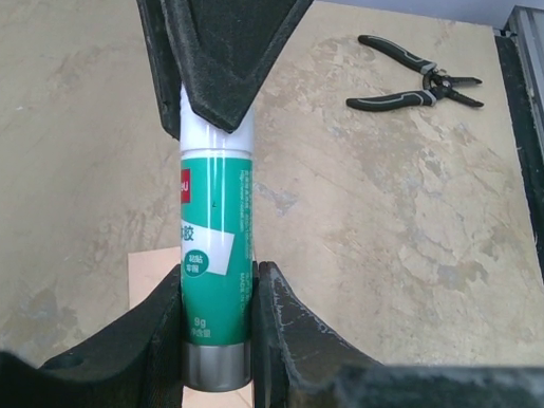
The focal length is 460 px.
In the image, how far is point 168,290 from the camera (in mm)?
114

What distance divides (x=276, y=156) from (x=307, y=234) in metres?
0.097

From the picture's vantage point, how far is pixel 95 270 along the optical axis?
39.9cm

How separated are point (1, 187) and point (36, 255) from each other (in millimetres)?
92

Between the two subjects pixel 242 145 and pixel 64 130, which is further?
pixel 64 130

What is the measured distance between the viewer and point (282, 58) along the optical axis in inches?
22.56

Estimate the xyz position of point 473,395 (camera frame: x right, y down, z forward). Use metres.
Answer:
(0.014, 0.014, 0.033)

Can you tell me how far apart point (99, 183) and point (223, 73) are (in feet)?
1.233

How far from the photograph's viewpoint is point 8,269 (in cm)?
39.2

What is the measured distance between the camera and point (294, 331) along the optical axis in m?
0.090

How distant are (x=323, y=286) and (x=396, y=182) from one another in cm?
14.6

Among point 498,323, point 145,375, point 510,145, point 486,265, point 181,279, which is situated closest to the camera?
point 145,375

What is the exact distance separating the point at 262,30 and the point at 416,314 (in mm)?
343

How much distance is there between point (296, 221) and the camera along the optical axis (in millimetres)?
443

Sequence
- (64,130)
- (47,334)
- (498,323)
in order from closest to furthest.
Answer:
(47,334), (498,323), (64,130)

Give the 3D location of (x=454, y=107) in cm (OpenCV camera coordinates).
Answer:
(21.8, -11.6, 54.8)

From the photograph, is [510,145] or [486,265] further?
[510,145]

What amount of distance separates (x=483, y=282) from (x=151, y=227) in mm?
312

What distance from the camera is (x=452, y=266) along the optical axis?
1.408 feet

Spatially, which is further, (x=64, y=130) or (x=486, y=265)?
(x=64, y=130)

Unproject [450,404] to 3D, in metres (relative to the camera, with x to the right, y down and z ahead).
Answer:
(0.013, 0.014, 0.033)

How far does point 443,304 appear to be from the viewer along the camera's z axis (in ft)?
1.338

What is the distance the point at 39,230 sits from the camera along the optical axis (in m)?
0.415
